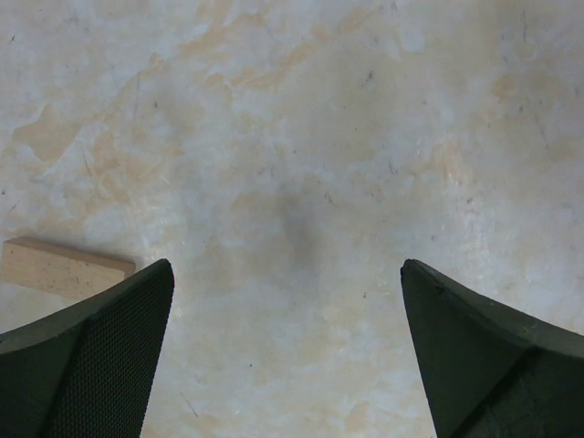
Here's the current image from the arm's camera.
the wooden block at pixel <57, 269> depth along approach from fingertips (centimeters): 4
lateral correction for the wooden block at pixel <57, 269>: left
